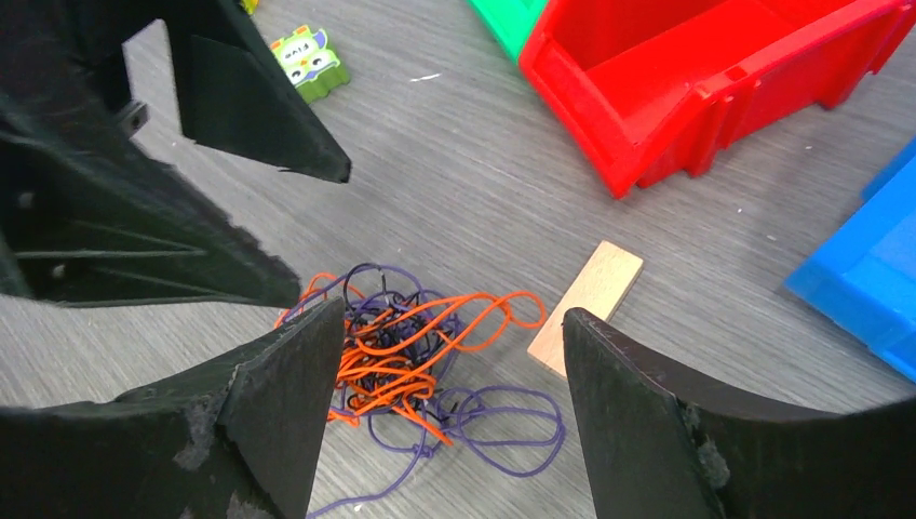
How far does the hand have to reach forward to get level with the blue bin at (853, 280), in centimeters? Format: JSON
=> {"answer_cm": 2.7}
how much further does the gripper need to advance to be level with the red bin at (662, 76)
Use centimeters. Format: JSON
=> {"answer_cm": 20.6}
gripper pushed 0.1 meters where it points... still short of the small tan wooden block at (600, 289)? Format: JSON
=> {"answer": false}
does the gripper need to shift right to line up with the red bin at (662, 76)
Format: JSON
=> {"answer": true}
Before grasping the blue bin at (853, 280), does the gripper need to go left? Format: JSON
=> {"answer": false}
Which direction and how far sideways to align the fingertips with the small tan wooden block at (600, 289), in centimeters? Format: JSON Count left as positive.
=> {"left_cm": -7.5}
